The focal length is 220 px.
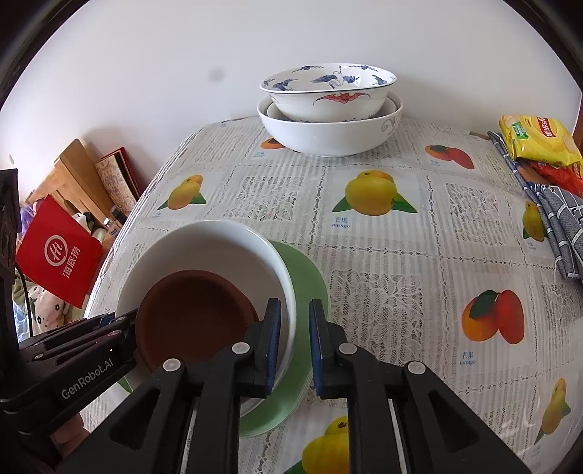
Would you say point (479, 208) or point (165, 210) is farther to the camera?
point (165, 210)

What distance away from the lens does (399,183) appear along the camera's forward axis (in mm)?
225

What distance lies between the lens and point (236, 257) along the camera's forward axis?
5.37 inches

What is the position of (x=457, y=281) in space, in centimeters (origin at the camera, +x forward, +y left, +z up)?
(16.0, -14.3, -2.9)

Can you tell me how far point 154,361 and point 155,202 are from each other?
27.0cm

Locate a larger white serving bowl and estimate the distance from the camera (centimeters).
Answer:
(328,135), 21.3 centimeters

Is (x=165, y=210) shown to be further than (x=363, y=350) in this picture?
Yes

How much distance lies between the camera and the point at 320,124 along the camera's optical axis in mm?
199

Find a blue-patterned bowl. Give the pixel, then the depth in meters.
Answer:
(328, 91), 0.181 meters

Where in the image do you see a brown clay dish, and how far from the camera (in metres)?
(193, 314), 0.121 metres

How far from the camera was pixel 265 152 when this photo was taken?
0.990 ft

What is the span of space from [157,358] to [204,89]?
475mm

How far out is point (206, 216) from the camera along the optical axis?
24.6 centimetres

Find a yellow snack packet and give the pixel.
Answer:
(539,139)

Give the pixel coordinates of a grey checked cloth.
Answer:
[558,219]

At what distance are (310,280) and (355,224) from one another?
0.091 metres

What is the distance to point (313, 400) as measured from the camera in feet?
0.439

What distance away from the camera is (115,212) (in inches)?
17.55

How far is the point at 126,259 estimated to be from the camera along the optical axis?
236 mm

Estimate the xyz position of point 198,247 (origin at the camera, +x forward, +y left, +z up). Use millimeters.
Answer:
(140, 65, 1)

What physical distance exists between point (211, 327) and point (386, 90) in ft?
0.937

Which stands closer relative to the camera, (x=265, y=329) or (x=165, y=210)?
(x=265, y=329)
